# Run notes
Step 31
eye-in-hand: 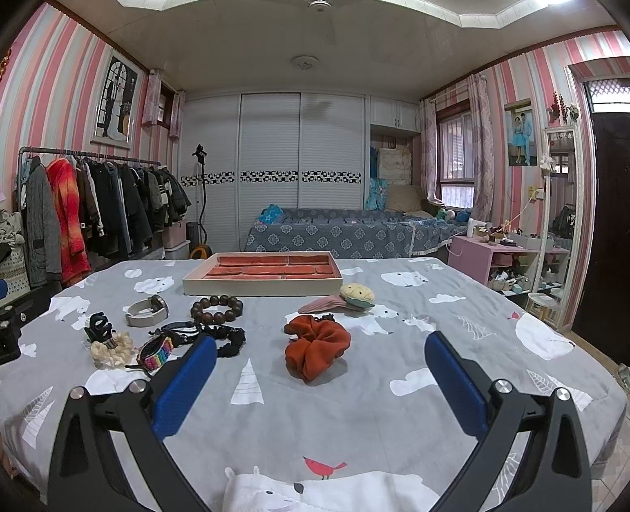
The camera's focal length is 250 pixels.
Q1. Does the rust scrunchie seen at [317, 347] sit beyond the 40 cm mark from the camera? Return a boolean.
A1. False

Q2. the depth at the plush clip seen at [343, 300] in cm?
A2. 42.0 cm from the camera.

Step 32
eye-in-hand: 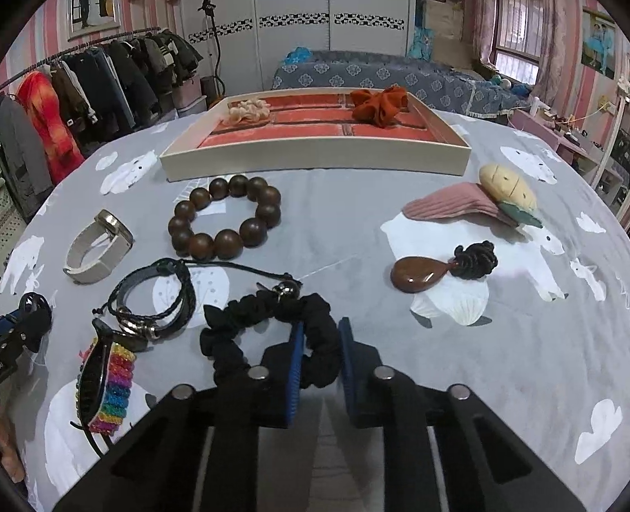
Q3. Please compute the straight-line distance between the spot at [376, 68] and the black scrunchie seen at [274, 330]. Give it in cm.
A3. Estimated: 155.2 cm.

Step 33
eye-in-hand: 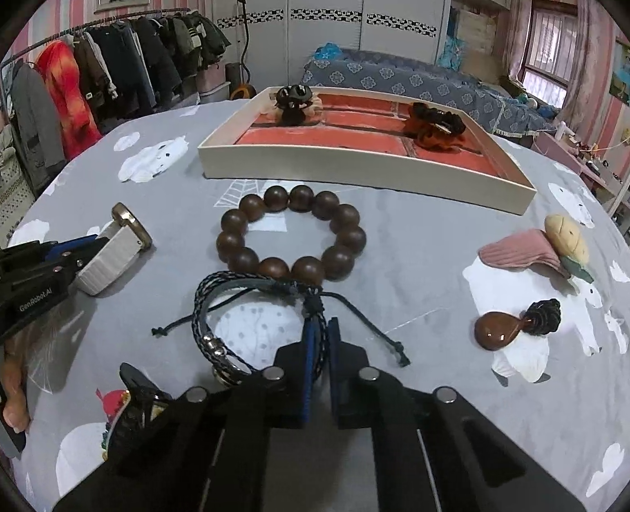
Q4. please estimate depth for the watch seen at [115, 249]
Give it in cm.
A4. Its depth is about 12.6 cm.

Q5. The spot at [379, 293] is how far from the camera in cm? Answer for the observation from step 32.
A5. 14.1 cm.

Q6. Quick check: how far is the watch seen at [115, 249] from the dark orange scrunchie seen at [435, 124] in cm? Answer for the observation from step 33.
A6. Roughly 32.7 cm.

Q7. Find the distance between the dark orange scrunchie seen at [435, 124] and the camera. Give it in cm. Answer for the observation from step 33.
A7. Depth: 23.8 cm.

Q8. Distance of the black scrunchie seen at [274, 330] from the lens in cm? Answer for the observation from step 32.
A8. Around 12.9 cm.

